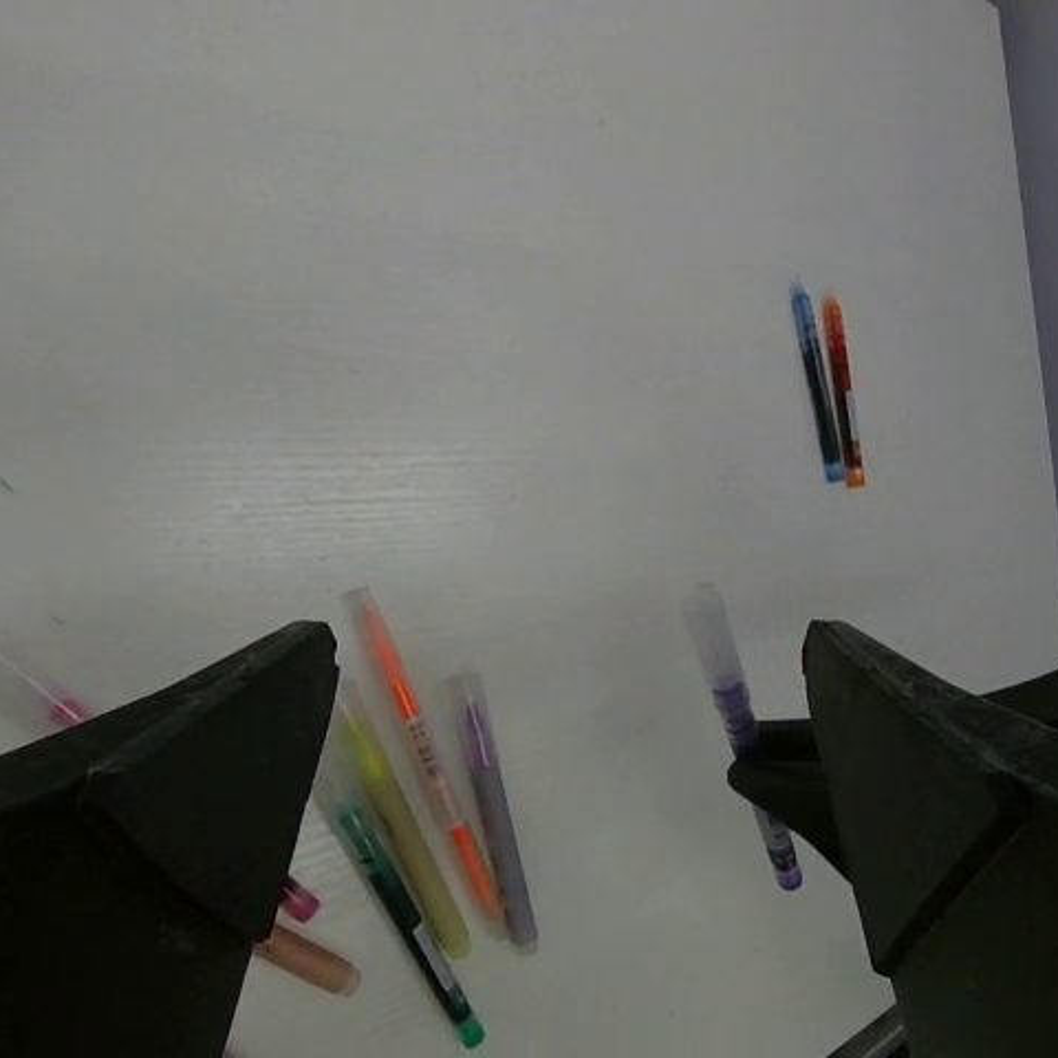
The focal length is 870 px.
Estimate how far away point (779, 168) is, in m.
0.498
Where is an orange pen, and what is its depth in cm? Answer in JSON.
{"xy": [366, 622], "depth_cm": 32.2}
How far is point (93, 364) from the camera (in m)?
0.271
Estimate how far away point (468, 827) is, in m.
0.342
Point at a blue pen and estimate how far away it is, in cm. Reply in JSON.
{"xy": [803, 309], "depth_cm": 50.1}
